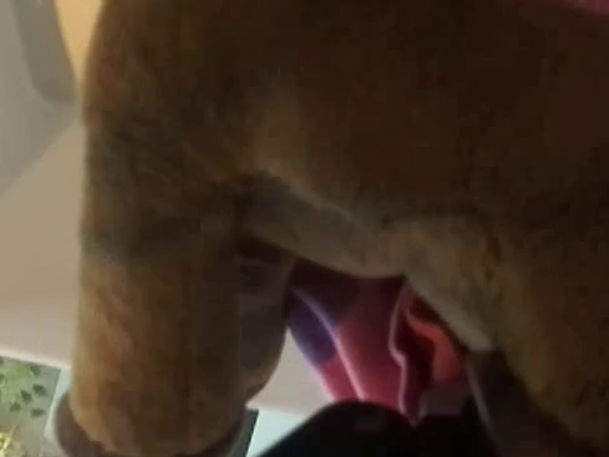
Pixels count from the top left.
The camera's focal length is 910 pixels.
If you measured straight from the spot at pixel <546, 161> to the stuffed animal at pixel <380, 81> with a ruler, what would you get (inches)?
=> 0.9 inches
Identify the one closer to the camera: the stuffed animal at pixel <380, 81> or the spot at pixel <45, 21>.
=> the stuffed animal at pixel <380, 81>
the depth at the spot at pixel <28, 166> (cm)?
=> 50.6 centimetres
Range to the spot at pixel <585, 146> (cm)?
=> 10.4 centimetres
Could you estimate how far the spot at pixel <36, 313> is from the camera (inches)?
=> 17.7 inches
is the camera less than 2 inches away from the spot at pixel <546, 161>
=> no
